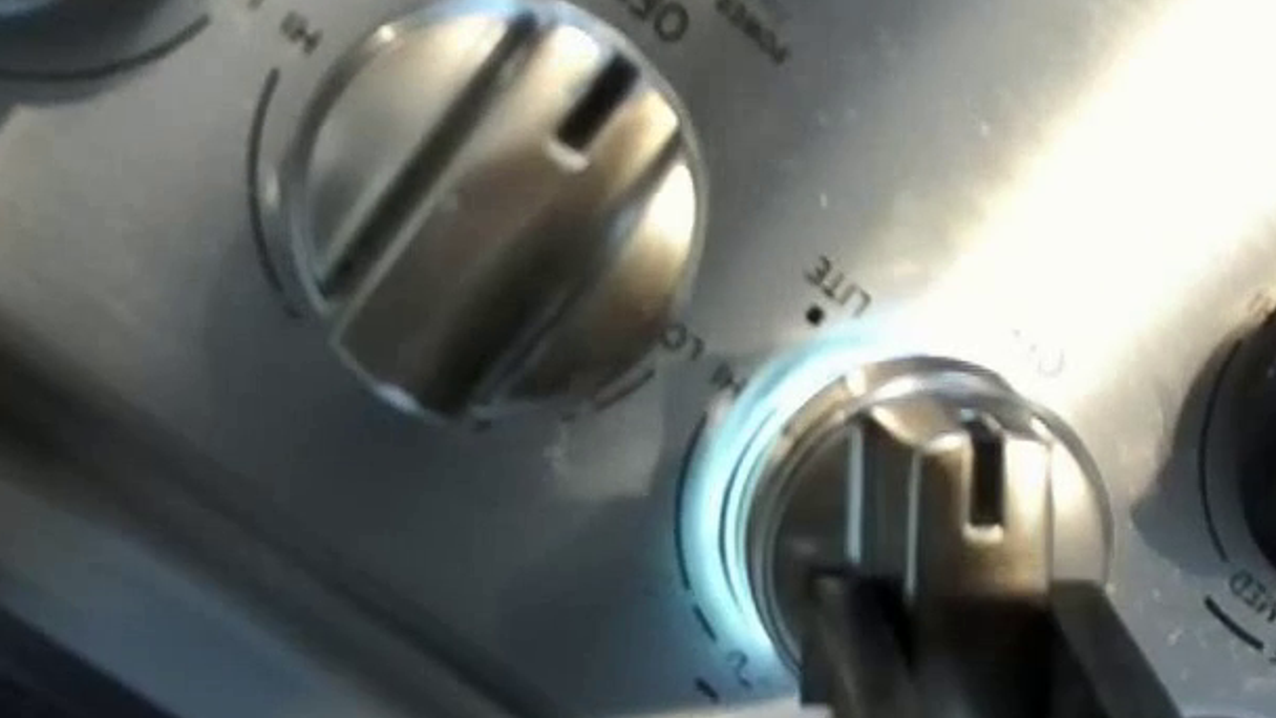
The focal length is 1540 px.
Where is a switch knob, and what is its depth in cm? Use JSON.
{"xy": [496, 194], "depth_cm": 13.7}
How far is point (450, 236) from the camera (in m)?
0.138
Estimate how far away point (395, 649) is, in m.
0.224
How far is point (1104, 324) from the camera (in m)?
0.188
